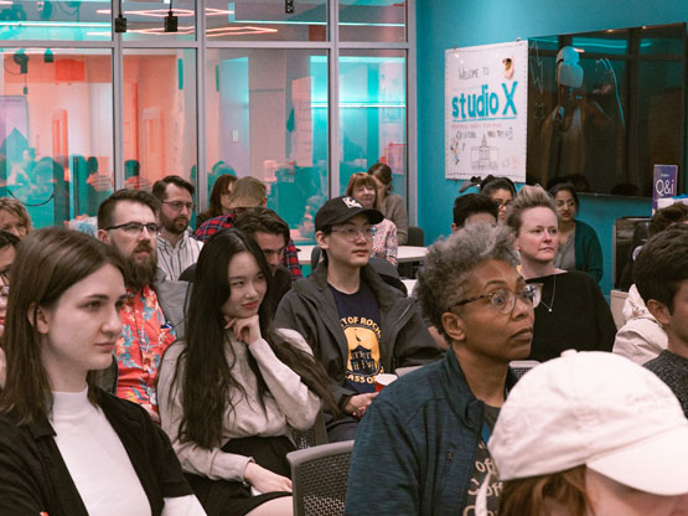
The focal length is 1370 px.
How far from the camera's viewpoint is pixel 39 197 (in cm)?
1237

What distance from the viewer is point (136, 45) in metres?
12.4

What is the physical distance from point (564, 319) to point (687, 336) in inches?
67.5

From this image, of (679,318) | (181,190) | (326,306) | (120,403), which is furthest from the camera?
(181,190)

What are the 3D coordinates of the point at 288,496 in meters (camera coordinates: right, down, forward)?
(-0.15, 0.64, 3.68)

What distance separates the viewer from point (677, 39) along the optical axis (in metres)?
9.60

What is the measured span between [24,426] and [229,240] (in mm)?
1700

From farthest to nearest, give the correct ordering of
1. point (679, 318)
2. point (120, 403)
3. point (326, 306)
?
1. point (326, 306)
2. point (679, 318)
3. point (120, 403)

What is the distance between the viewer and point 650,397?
1461 mm

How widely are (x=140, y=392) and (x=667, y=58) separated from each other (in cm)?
614

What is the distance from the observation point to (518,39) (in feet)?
37.7

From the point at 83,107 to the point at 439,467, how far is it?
10.1 meters

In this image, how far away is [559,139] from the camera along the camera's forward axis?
11.0 metres

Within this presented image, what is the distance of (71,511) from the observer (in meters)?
2.51

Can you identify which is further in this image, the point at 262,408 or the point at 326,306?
the point at 326,306

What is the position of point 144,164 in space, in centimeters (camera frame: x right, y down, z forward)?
(-185, -87, 1266)

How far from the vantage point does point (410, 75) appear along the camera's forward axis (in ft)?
42.9

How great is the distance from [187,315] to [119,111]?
8.70m

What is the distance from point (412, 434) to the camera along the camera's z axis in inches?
111

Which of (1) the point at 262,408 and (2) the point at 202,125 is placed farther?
(2) the point at 202,125

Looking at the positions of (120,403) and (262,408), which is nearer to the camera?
(120,403)

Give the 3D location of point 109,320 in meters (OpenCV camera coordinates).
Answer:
(-0.46, 0.12, 2.65)

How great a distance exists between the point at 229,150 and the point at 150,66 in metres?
1.08
